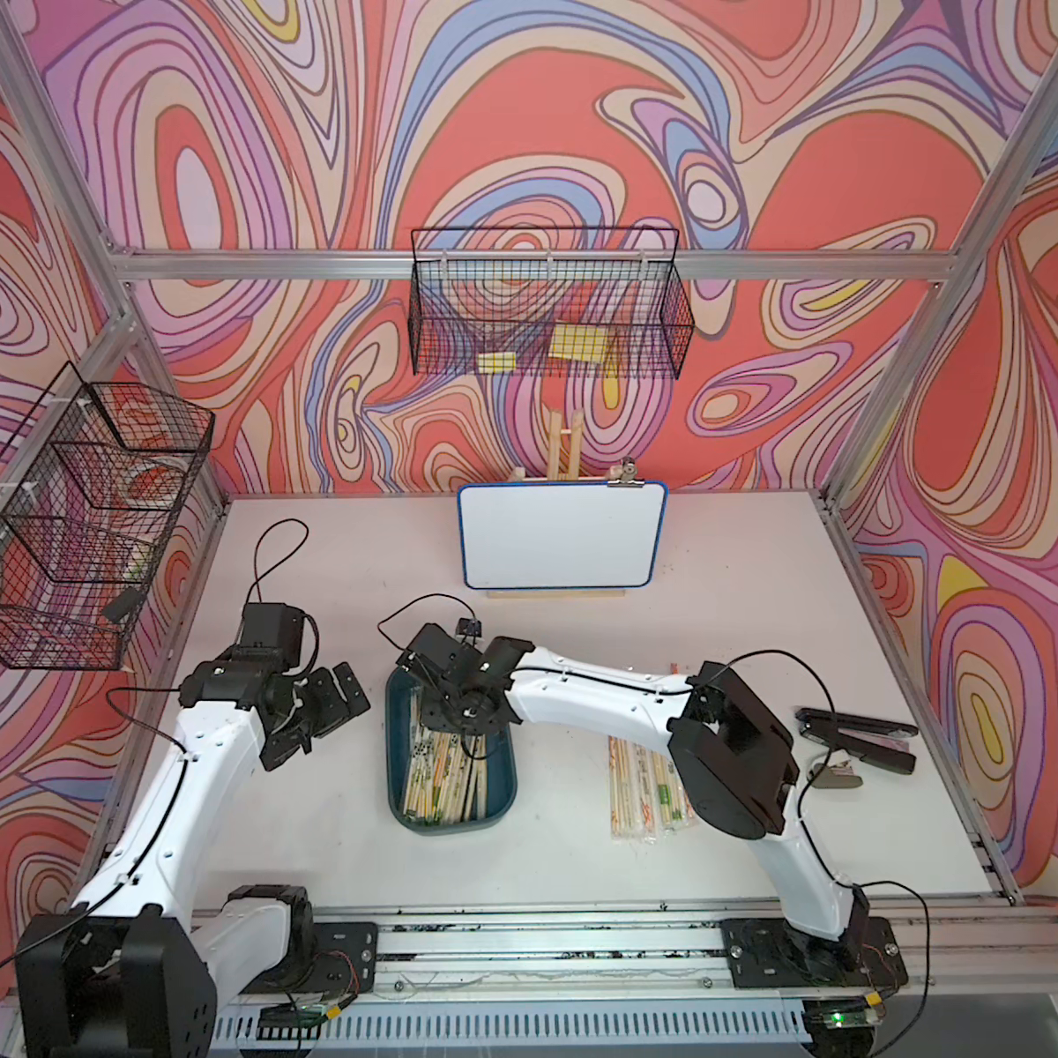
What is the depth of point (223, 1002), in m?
0.52
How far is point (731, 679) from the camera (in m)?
0.55
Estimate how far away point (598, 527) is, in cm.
95.6
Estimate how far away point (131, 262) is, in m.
0.89
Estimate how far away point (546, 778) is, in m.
0.90
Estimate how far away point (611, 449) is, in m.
1.20
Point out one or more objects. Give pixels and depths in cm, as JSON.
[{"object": "red green chopstick pack", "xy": [622, 756], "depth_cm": 90.2}, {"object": "wooden easel", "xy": [570, 472], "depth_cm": 91.3}, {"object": "yellow note small", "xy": [504, 362], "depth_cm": 84.3}, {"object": "yellow note large", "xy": [569, 341], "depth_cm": 91.1}, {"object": "white board blue frame", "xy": [540, 535], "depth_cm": 96.4}, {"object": "metal binder clip", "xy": [625, 474], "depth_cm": 88.5}]
